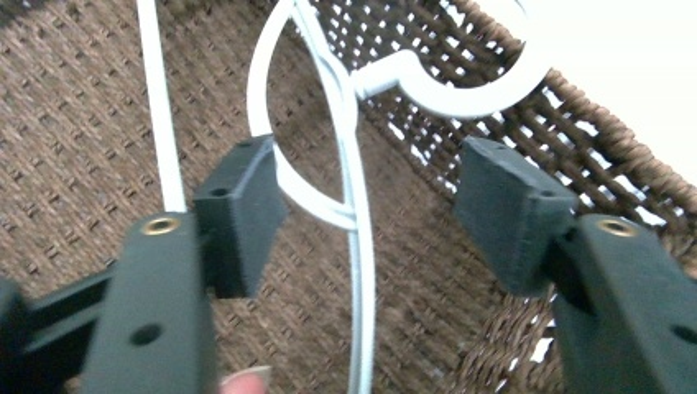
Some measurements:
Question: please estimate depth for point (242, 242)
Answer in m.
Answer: I'd estimate 0.080 meters.

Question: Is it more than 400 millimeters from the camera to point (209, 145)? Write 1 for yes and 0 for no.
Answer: 0

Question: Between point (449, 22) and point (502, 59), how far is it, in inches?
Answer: That's roughly 1.1 inches.

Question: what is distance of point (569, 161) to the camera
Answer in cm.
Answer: The camera is 16.0 centimeters from point (569, 161).

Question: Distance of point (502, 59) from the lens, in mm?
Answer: Estimated at 150 millimeters.

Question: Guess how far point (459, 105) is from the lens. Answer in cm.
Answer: Point (459, 105) sits about 14.6 centimeters away.

